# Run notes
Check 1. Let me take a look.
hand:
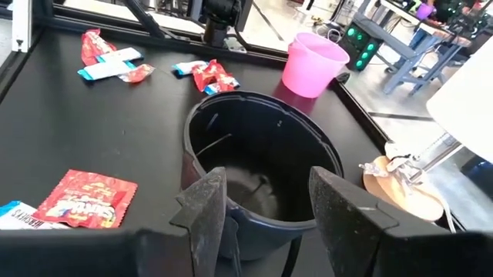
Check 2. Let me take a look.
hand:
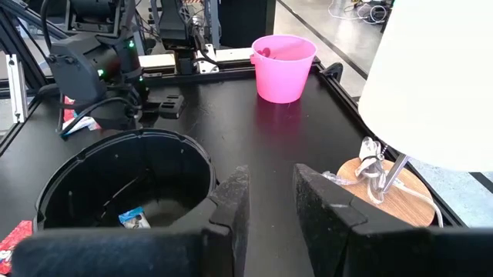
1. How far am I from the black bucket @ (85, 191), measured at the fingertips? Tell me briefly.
Roughly 11 in.
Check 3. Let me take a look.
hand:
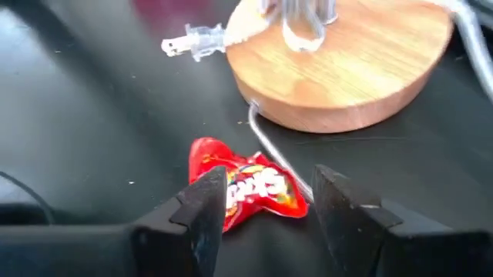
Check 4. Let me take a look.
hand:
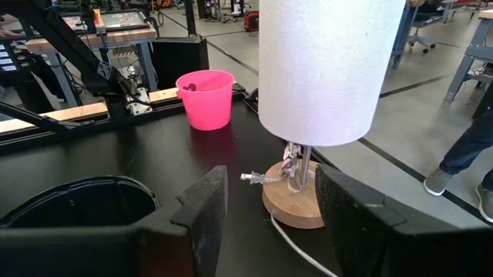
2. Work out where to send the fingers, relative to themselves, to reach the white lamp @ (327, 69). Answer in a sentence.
That's 3 in right, 1 in up and 7 in forward.
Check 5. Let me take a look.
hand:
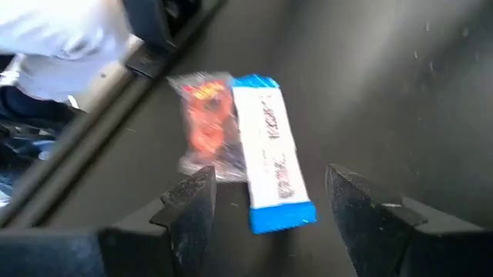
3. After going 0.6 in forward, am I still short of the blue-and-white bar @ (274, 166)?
Yes.
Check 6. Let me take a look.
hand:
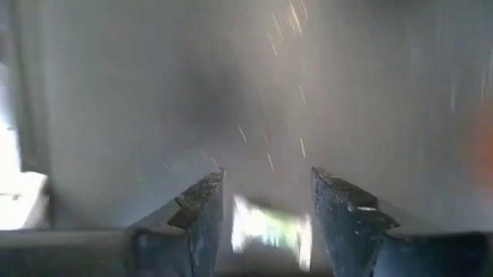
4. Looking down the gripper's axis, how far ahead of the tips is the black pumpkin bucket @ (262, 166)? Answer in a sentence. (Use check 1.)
The black pumpkin bucket @ (262, 166) is 10 in ahead.
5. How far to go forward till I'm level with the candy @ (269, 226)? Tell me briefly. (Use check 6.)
The candy @ (269, 226): 4 in.
